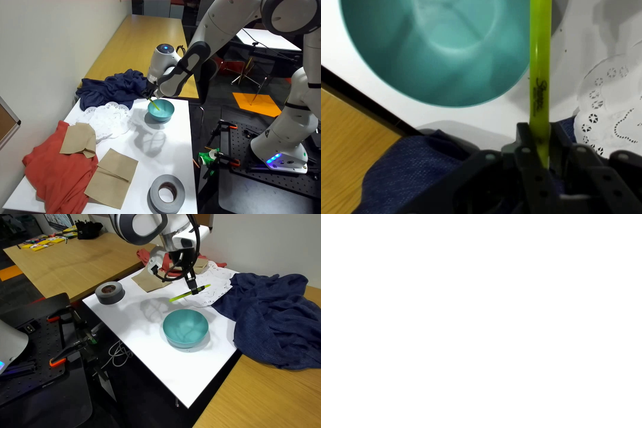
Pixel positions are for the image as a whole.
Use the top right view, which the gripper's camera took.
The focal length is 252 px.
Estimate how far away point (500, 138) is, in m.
0.408
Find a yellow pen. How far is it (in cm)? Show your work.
Location: (541, 45)
Endpoints: (529, 77), (549, 78)
Size in pixels = sqrt((549 - 529)^2 + (78 - 77)^2) = 20 px
Physical size ≈ 1.2 cm
Depth = focal length * physical size / size in pixels = 252 * 1.2 / 20 = 15.1 cm
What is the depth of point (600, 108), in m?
0.353
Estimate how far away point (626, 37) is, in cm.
29.8
